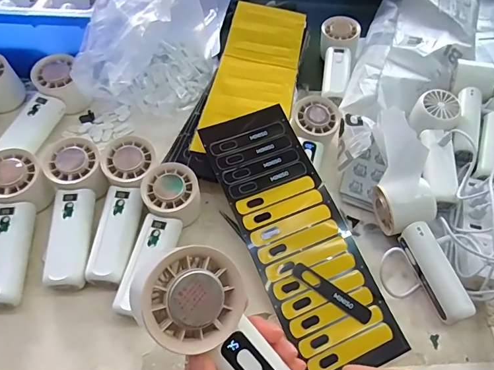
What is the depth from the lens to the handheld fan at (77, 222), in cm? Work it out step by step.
Edge pixels: (76, 137), (74, 290)
True size across the line of sight ≈ 15.8 cm
Size in pixels = √((76 − 74)² + (290 − 137)²) = 153 px
Focal length ≈ 400 px
Depth = focal length × true size / size in pixels = 400 × 15.8 / 153 = 41.3 cm
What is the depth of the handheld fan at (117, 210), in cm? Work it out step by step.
Edge pixels: (133, 135), (111, 284)
True size across the line of sight ≈ 15.8 cm
Size in pixels = √((133 − 111)² + (284 − 135)²) = 151 px
Depth = focal length × true size / size in pixels = 400 × 15.8 / 151 = 41.9 cm
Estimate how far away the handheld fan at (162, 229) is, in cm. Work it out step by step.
Edge pixels: (170, 162), (134, 316)
True size across the line of sight ≈ 16.2 cm
Size in pixels = √((170 − 134)² + (316 − 162)²) = 158 px
Depth = focal length × true size / size in pixels = 400 × 16.2 / 158 = 41.0 cm
